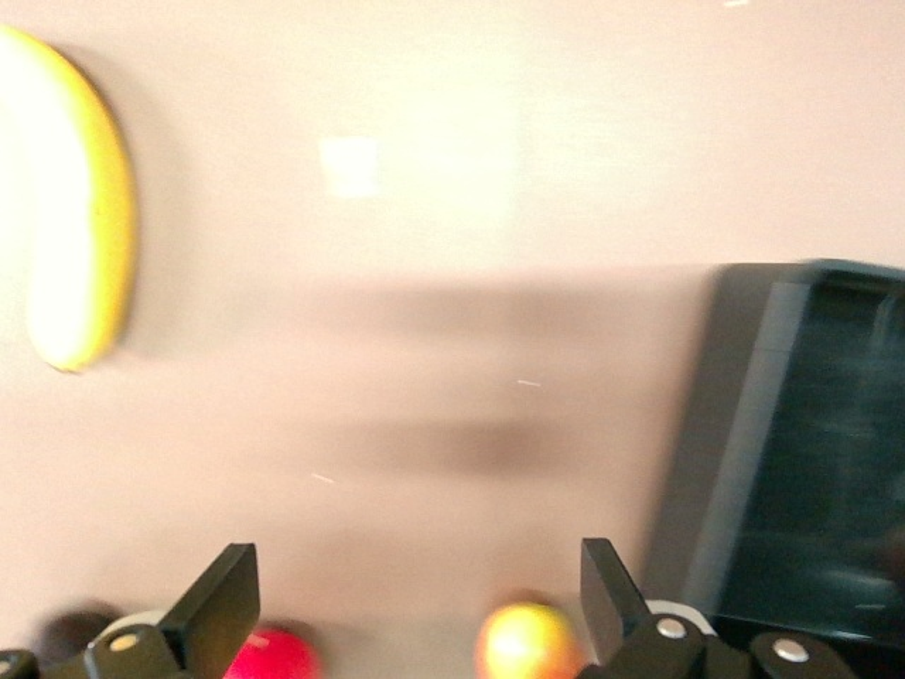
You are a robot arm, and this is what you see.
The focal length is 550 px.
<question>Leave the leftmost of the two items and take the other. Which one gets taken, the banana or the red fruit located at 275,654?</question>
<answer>the red fruit</answer>
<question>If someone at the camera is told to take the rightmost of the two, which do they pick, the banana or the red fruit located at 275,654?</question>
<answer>the red fruit</answer>
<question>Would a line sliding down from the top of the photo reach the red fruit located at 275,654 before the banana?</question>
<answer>no</answer>
